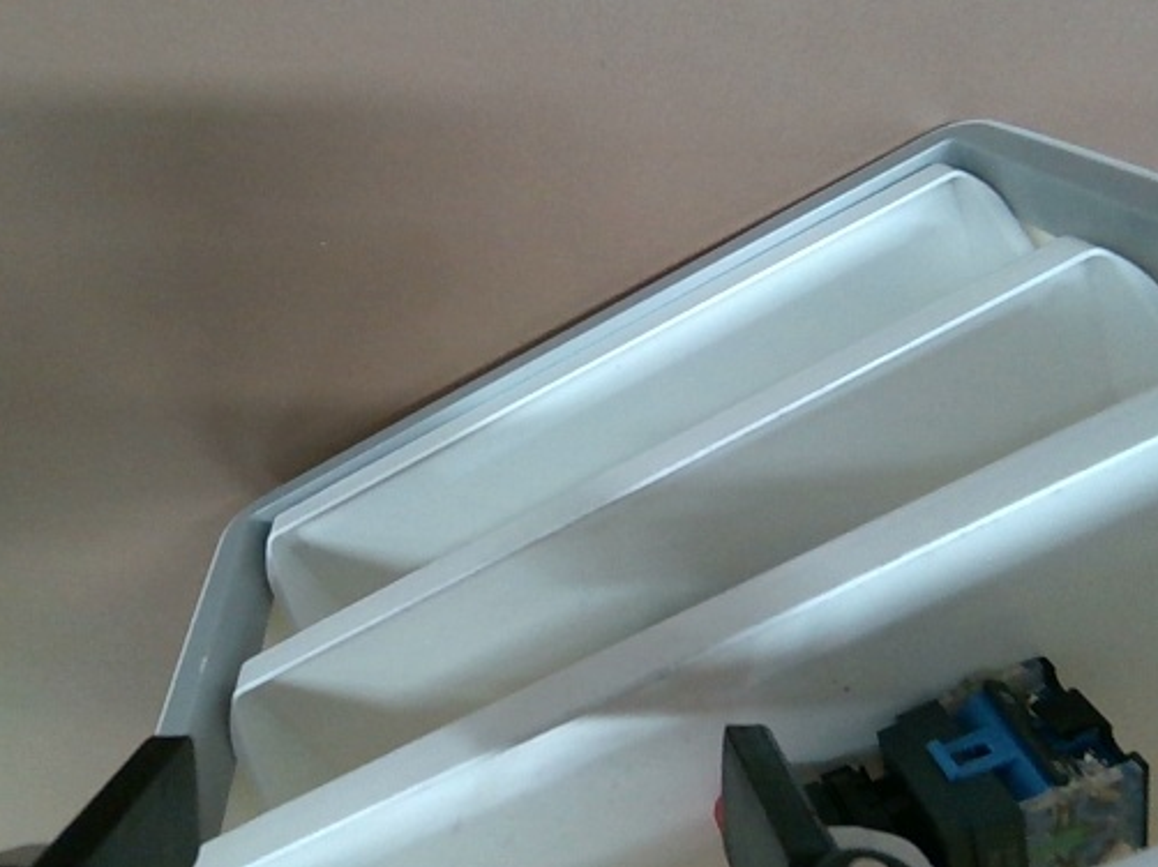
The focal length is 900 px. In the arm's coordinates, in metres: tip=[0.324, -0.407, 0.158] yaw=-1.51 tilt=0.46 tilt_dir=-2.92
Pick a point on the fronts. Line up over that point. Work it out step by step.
Fronts: pixel (700, 540)
Where the gripper would land: (449, 347)
Error right in the image: about 0.064 m
Error up in the image: about -0.016 m
Image right, in the arm's axes = (cos(yaw), sin(yaw)) = (cos(-1.51), sin(-1.51)) = (0.061, -0.998)
Image up, in the arm's axes = (-sin(yaw), cos(yaw)) = (0.998, 0.061)
Move = error right * image right + error up * image up = 0.064 * (0.061, -0.998) + (-0.016) * (0.998, 0.061) = (-0.012, -0.065) m
New position = tip + move = (0.324, -0.407) + (-0.012, -0.065) = (0.312, -0.472) m
Length of the move = sqrt((-0.012)^2 + (-0.065)^2) = 0.066 m
Lined up already (within 0.02 m)? 0.066 >= 0.02, so no
